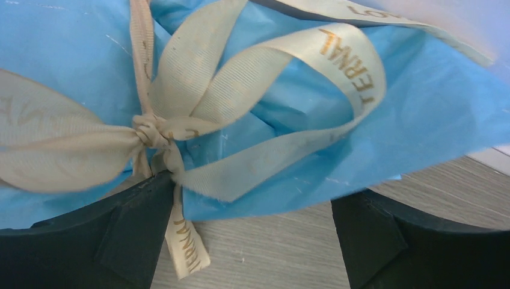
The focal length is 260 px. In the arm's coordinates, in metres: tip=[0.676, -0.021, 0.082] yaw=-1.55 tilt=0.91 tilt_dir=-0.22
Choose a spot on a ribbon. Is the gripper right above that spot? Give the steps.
Ribbon: pixel (180, 121)
Spot straight below the gripper: (250, 177)
Offset right in the image ≈ -0.039 m
Offset up in the image ≈ 0.028 m
Image right, in the arm's axes = (cos(yaw), sin(yaw)) = (cos(-1.55), sin(-1.55)) = (0.021, -1.000)
Image up, in the arm's axes = (-sin(yaw), cos(yaw)) = (1.000, 0.021)
Move = offset right · image right + offset up · image up = -0.039 · (0.021, -1.000) + 0.028 · (1.000, 0.021) = (0.027, 0.040) m
Target = tip + move = (0.676, -0.021) + (0.027, 0.040) = (0.703, 0.019) m
Length of the move = √(0.027² + 0.040²) = 0.048 m
Lined up (within 0.02 m)? 0.048 ≥ 0.02, so no
